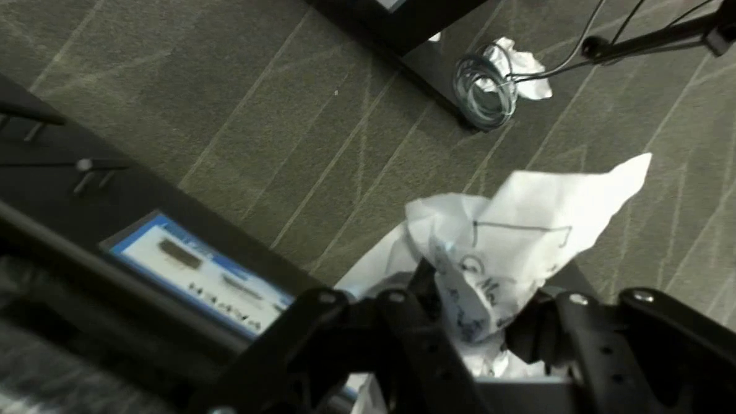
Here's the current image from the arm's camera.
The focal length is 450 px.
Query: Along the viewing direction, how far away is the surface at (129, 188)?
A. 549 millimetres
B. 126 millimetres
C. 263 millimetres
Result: A. 549 millimetres
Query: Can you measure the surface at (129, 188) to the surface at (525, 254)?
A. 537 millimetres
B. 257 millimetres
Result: A. 537 millimetres
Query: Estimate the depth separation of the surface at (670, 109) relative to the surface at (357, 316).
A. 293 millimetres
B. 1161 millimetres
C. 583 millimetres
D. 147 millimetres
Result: B. 1161 millimetres
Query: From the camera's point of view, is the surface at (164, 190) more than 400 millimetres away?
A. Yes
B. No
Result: A. Yes
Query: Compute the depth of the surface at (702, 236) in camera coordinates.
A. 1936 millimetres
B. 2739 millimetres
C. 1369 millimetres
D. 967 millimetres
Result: C. 1369 millimetres
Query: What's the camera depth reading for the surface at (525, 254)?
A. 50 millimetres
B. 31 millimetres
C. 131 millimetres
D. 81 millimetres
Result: C. 131 millimetres
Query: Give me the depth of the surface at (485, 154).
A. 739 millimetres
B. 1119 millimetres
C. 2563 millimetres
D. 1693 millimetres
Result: B. 1119 millimetres
